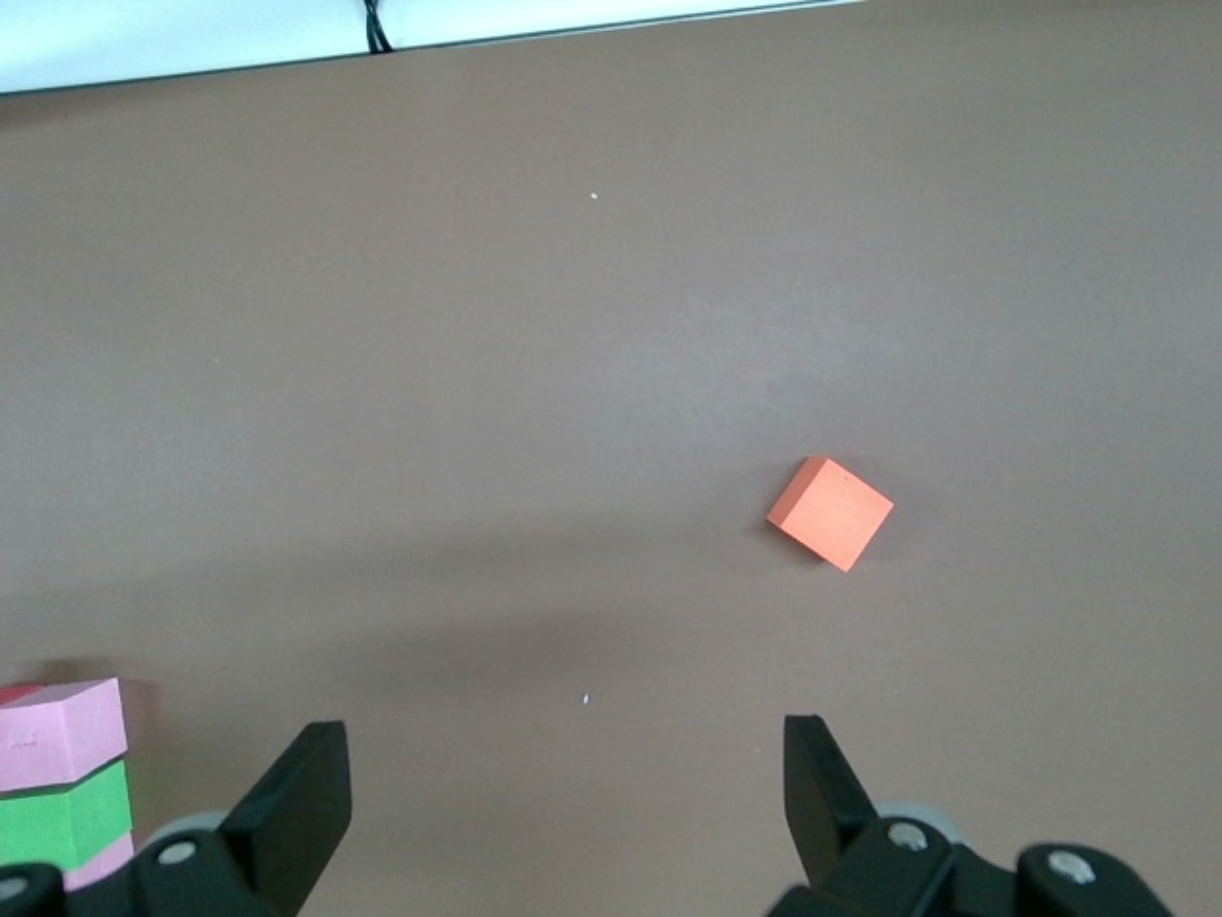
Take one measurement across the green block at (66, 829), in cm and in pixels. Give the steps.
Real size ≈ 6.2 cm
Opposite edges: (54, 788), (78, 866)
Size in pixels = √((78 - 54)² + (866 - 788)²) = 82 px
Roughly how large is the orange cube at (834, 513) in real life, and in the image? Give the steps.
Real size ≈ 6.9 cm
Opposite edges: (790, 484), (869, 537)
Size in pixels = √((869 - 790)² + (537 - 484)²) = 95 px
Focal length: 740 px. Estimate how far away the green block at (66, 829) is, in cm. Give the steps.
Distance = focal length · real size / size in pixels = 740 · 6.2 / 82 = 56.0 cm
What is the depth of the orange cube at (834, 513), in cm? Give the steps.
Distance = focal length · real size / size in pixels = 740 · 6.9 / 95 = 53.7 cm
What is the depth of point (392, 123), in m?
0.596
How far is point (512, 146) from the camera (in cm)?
59.3
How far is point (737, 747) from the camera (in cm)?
60.1
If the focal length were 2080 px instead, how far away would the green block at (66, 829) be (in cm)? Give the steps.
Distance = focal length · real size / size in pixels = 2080 · 6.2 / 82 = 157.3 cm
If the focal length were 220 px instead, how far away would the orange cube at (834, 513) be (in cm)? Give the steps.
Distance = focal length · real size / size in pixels = 220 · 6.9 / 95 = 16.0 cm
